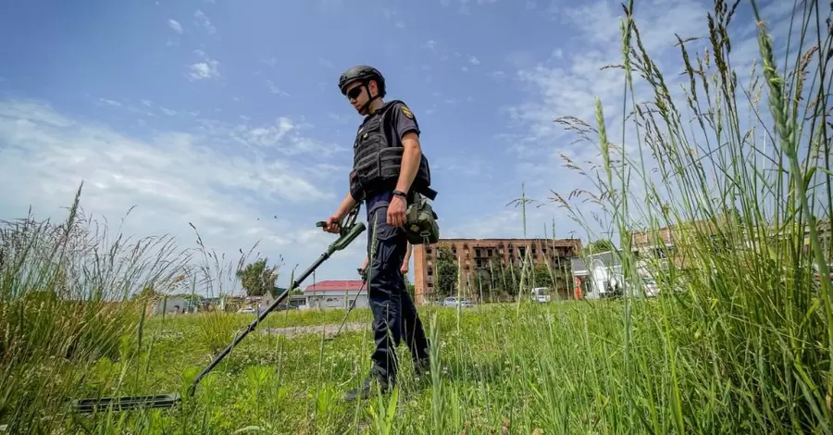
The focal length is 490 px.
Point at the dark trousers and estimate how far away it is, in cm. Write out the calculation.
Pixel: (390, 295)
Endpoints: (379, 205), (395, 375)
Span in pixels = √((395 − 379)² + (375 − 205)²) = 171 px
Physical span ≈ 96.9 cm
Depth = focal length × physical span / span in pixels = 490 × 96.9 / 171 = 277.7 cm
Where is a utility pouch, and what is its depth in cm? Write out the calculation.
Pixel: (421, 222)
Endpoints: (416, 193), (425, 243)
Span in pixels = √((425 − 416)² + (243 − 193)²) = 51 px
Physical span ≈ 28.7 cm
Depth = focal length × physical span / span in pixels = 490 × 28.7 / 51 = 275.7 cm
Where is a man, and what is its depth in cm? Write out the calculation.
Pixel: (385, 218)
Endpoints: (374, 68), (391, 388)
Span in pixels = √((391 − 374)² + (388 − 68)²) = 320 px
Physical span ≈ 190.5 cm
Depth = focal length × physical span / span in pixels = 490 × 190.5 / 320 = 291.7 cm
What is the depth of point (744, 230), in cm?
161.4
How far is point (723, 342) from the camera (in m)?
1.557
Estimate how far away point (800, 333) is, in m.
1.405
